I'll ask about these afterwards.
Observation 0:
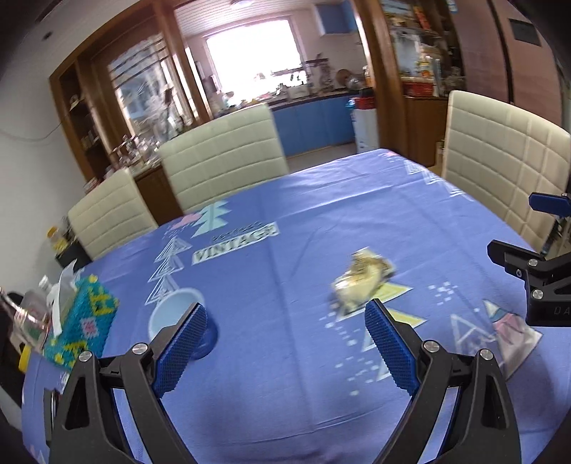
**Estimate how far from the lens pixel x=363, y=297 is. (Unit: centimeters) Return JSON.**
{"answer_cm": 22.5}

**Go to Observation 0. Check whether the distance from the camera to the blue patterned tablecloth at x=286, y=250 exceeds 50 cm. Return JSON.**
{"answer": false}

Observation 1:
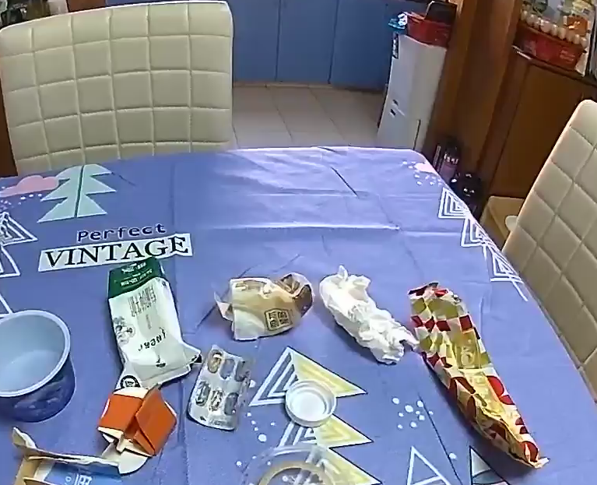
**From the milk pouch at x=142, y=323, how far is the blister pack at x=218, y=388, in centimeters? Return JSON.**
{"answer_cm": 8.6}

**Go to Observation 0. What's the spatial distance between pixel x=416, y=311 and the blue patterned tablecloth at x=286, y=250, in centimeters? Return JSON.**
{"answer_cm": 21.1}

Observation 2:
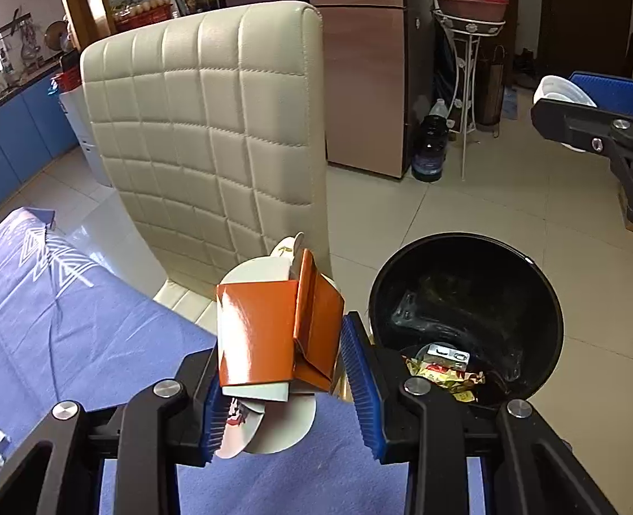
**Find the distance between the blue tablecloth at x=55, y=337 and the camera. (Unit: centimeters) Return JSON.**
{"answer_cm": 26.3}

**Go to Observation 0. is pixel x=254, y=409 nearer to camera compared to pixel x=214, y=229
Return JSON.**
{"answer": true}

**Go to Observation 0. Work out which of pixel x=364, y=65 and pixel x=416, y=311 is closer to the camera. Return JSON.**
{"answer": "pixel x=416, y=311"}

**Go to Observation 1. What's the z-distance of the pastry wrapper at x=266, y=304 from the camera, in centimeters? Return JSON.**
{"answer_cm": 40.5}

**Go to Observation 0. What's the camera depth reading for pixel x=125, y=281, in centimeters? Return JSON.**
{"answer_cm": 39.9}

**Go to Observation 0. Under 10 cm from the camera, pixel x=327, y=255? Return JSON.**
{"answer": false}

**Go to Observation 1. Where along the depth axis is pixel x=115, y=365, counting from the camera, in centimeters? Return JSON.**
{"answer_cm": 37.9}

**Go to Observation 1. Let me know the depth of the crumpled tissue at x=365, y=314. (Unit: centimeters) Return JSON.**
{"answer_cm": 41.4}

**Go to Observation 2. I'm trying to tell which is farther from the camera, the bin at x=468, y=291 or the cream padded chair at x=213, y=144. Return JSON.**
{"answer": "bin"}

